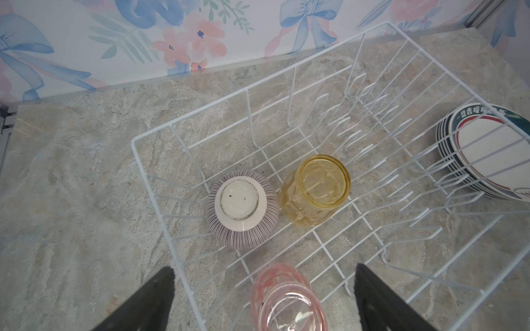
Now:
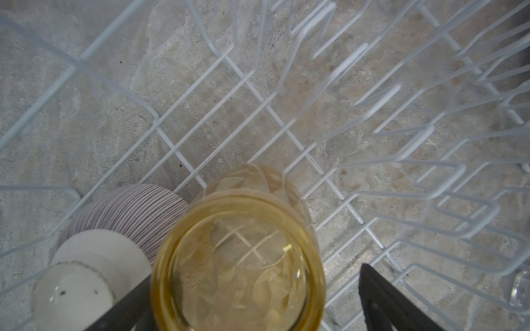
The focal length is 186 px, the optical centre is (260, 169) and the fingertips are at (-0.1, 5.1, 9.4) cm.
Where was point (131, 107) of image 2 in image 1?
[243, 140]
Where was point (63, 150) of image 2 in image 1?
[202, 152]
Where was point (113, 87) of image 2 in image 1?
[237, 130]
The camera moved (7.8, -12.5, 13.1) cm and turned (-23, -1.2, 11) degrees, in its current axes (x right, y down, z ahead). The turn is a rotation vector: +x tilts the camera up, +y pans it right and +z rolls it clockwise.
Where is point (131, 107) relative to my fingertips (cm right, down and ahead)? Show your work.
Same point in image 1: (243, 140)
Lens distortion: small
Without the rotation = (243, 140) rotated by (23, 1.2, -11) degrees = (231, 58)
Parallax in x = 231 - 131 = 100 px
Pixels from centre = 231 - 260 = -29 px
Depth = (focal length · move right - pixels from centre · move ahead) / parallax = (186 · 7.8 - (-29) · 13.1) / 100 = (1450.8 - (-379.9)) / 100 = 1830.7 / 100 = 18.3 cm
Right of the camera ≈ -12.7 cm
Down from the camera ≈ -5.7 cm
From the fingertips = (right, down, depth) - fingertips = (-12.7, -5.7, 18.3) - (-0.1, 5.1, 9.4) = (-12.6, -10.8, 8.9) cm
Between the fingers? no
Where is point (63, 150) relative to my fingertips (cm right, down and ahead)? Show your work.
Same point in image 1: (202, 152)
Lens distortion: small
Without the rotation = (202, 152) rotated by (23, 1.2, -11) degrees = (190, 83)
Parallax in x = 190 - 63 = 127 px
Pixels from centre = 190 - 260 = -70 px
Depth = (focal length · move right - pixels from centre · move ahead) / parallax = (186 · 7.8 - (-70) · 13.1) / 127 = (1450.8 - (-917)) / 127 = 2367.8 / 127 = 18.6 cm
Right of the camera ≈ -19.9 cm
Down from the camera ≈ -1.9 cm
From the fingertips = (right, down, depth) - fingertips = (-19.9, -1.9, 18.6) - (-0.1, 5.1, 9.4) = (-19.8, -7.0, 9.2) cm
Between the fingers? no
